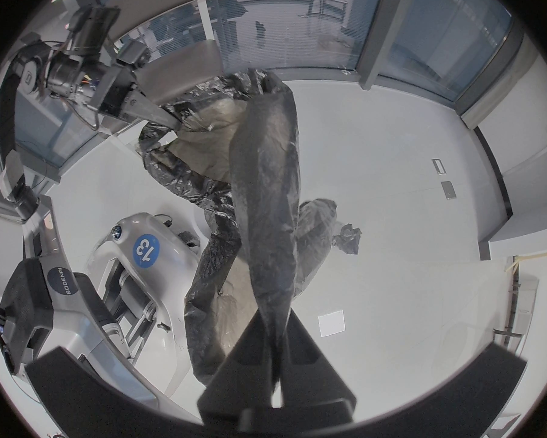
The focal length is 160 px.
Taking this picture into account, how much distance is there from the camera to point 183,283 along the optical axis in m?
0.36

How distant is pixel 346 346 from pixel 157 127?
0.87 m

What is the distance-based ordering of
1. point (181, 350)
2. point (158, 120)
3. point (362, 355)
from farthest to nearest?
point (362, 355) > point (181, 350) > point (158, 120)

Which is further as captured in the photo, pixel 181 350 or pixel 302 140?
pixel 302 140

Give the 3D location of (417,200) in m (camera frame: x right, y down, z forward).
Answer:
(0.759, -0.101, 0.645)

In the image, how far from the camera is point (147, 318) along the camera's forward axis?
1.199 ft

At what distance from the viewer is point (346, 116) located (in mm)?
770

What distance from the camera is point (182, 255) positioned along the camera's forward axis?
385 mm

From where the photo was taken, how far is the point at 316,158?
70.0cm

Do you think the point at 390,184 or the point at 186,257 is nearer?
the point at 186,257

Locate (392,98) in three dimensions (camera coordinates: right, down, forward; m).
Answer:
(0.910, -0.929, 0.838)

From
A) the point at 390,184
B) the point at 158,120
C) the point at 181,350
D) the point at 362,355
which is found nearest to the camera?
the point at 158,120

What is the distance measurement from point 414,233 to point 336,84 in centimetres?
106.5

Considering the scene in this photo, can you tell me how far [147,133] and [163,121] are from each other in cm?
2.7

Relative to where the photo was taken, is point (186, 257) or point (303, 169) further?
point (303, 169)

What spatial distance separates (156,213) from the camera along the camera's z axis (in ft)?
2.13

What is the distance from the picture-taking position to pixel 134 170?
2.337 ft

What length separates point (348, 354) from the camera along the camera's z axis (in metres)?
0.50

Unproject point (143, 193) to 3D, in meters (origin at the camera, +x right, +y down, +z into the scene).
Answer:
(-0.684, -0.141, 0.678)

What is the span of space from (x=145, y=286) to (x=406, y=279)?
1.00 m

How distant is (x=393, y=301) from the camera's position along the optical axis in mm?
540

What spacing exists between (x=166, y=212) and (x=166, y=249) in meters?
0.37

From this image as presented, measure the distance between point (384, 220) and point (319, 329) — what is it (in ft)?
1.81
